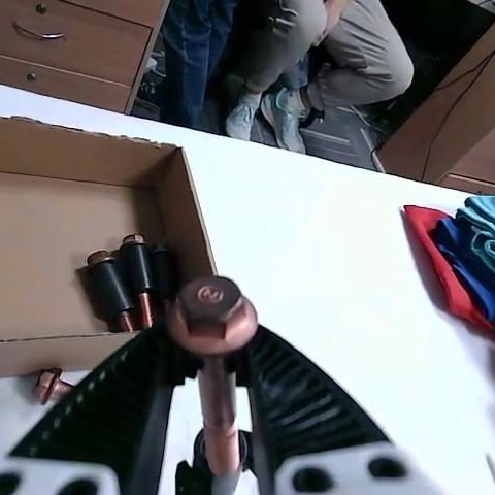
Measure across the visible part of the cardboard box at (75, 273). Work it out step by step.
True span ≈ 16.2 cm
Edges: (69, 369), (85, 132)
Apparent span = √((85 − 69)² + (369 − 132)²) = 238 px
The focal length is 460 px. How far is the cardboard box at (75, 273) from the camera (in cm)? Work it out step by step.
Depth = focal length × true span / apparent span = 460 × 16.2 / 238 = 31.3 cm
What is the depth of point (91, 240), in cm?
33.7
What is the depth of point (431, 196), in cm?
59.3
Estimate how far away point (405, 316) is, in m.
0.44
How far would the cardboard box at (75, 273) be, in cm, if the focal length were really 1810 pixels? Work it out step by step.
Depth = focal length × true span / apparent span = 1810 × 16.2 / 238 = 123.2 cm
